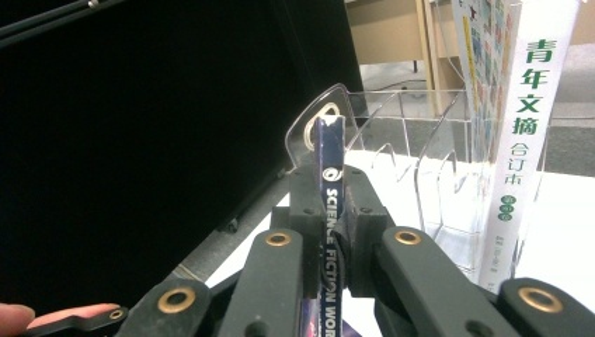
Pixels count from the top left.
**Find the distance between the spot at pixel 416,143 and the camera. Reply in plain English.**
Approximately 44.0 centimeters.

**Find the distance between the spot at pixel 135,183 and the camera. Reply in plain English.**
Approximately 109.9 centimeters.

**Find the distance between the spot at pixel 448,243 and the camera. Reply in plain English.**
Approximately 32.8 centimeters.

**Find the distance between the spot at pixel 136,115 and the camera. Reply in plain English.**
Approximately 106.0 centimeters.

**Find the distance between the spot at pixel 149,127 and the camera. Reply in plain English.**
Approximately 109.8 centimeters.

